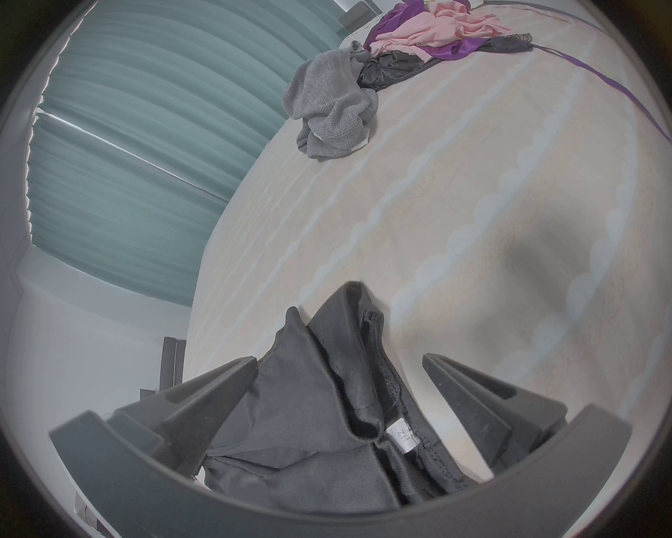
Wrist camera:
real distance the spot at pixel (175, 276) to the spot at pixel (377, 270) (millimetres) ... 2466
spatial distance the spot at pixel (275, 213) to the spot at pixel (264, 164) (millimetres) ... 495
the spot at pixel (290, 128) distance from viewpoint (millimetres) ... 613
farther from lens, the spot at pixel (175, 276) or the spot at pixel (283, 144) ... spot at pixel (175, 276)
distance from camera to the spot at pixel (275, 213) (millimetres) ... 333
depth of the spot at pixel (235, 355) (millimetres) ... 275
